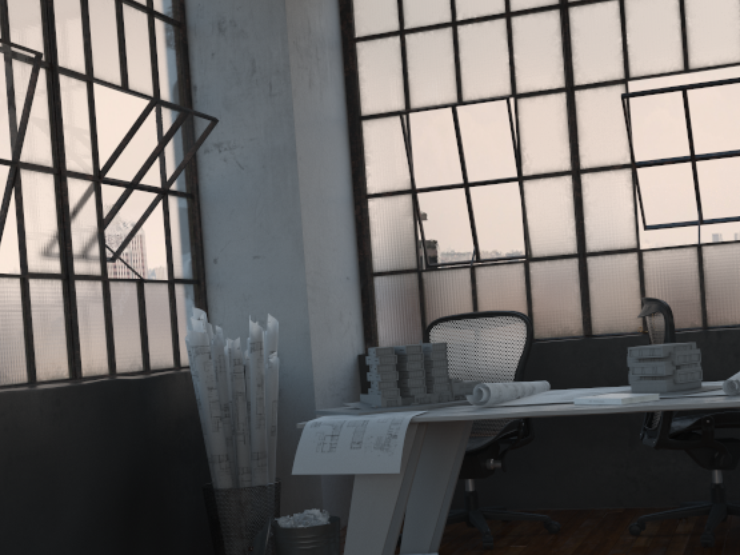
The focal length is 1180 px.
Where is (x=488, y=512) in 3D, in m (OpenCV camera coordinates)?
(0.57, 1.13, 5.63)

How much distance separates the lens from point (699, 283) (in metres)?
6.23

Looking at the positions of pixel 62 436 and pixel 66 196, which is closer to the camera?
pixel 62 436

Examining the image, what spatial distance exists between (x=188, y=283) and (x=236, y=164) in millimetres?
668

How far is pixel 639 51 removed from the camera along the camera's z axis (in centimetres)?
636

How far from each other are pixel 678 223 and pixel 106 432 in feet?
11.3

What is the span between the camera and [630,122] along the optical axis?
6169mm

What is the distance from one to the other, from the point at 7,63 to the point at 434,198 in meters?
2.79

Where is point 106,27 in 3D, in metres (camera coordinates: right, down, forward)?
(-1.23, -1.16, 5.58)

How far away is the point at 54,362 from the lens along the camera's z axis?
16.1 feet

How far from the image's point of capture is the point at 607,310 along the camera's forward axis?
20.9ft

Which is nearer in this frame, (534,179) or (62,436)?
(62,436)

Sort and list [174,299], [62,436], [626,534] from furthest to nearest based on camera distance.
[174,299]
[626,534]
[62,436]

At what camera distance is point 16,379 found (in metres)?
4.66

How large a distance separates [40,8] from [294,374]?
7.06ft

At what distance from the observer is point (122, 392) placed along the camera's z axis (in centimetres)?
488

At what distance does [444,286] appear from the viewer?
668 cm

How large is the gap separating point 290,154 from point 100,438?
6.54 feet

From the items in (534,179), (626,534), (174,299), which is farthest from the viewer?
(534,179)

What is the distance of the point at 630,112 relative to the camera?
6129 millimetres

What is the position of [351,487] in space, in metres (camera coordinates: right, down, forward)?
(-0.10, 1.14, 6.39)

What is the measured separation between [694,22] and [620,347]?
1.74 metres

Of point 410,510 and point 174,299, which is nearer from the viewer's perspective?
point 410,510
